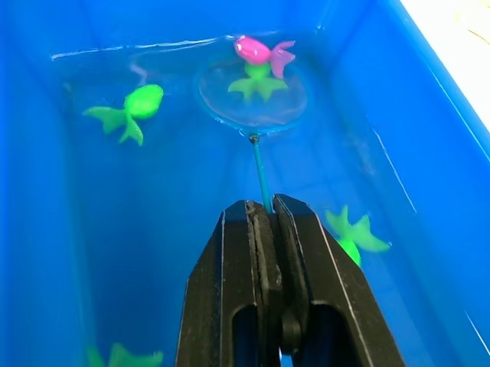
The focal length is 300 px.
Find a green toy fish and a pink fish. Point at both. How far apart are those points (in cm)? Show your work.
Green toy fish: at (142, 103), depth ≈ 16.8 cm
Pink fish: at (249, 49), depth ≈ 18.7 cm
Gap across the image ≈ 7.2 cm
Depth gap = 18.7 - 16.8 = 1.9 cm
Straight-line distance = √(gap across the image² + depth gap²) = √(7.2² + 1.9²) = 7.4 cm
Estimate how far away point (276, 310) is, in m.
0.060
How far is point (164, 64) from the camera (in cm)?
18.4
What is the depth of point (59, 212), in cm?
13.1
